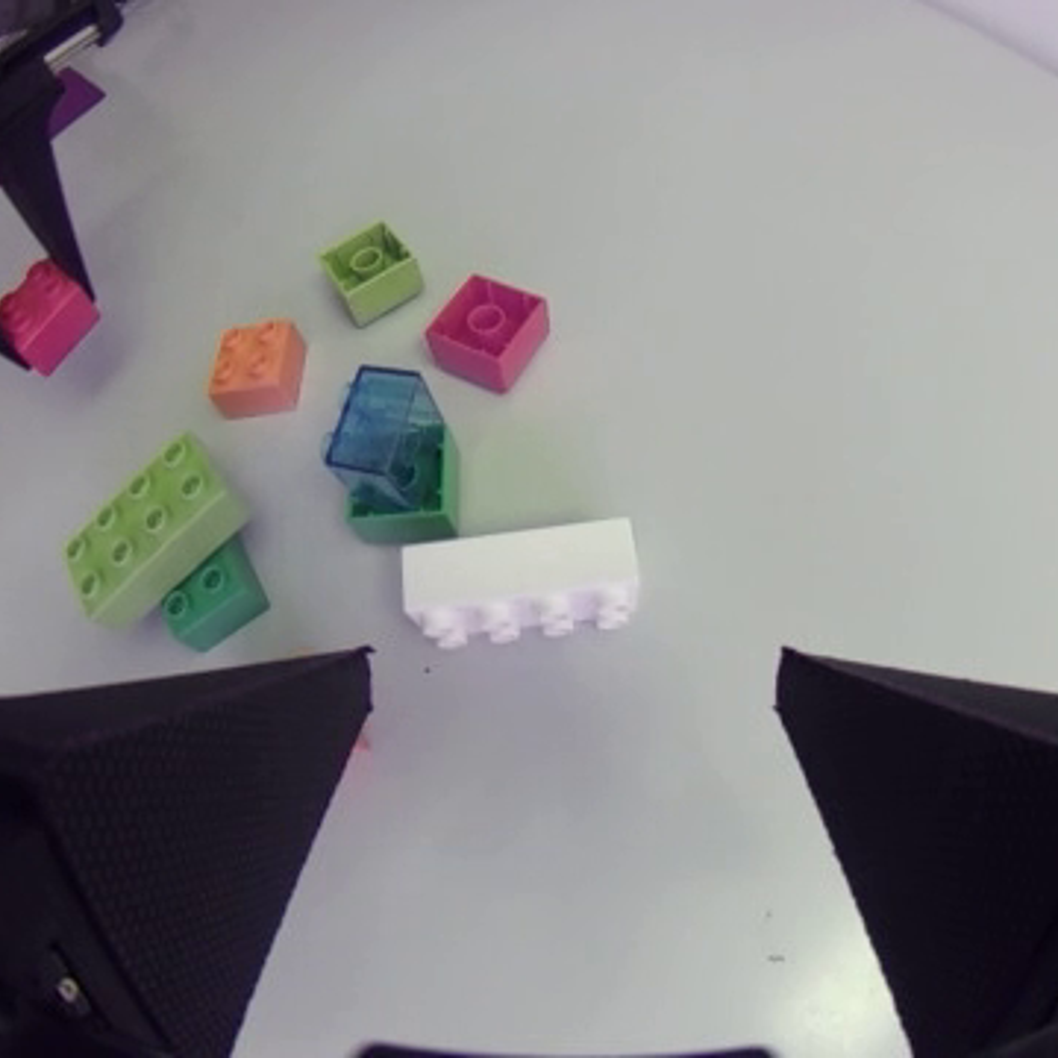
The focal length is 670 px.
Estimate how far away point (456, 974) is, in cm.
15.4
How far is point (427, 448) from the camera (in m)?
0.20
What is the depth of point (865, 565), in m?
0.20
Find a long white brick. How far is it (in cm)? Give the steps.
Position in the image: (524, 577)
Edge pixels: (405, 598), (638, 571)
Apparent span = sqrt((638 - 405)^2 + (598 - 571)^2) = 235 px
Physical span ≈ 6.3 cm
Depth = focal length * physical span / apparent span = 670 * 6.3 / 235 = 18.0 cm
